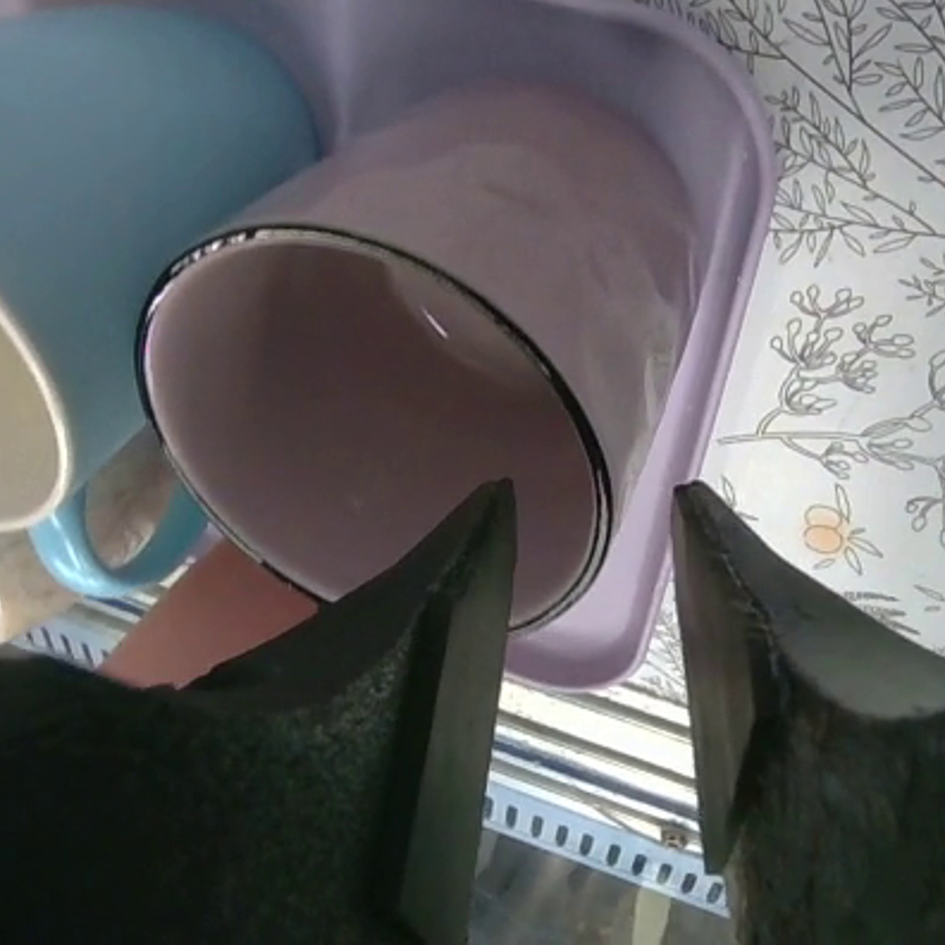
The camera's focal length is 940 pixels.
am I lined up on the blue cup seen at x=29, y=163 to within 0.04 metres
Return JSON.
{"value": false}
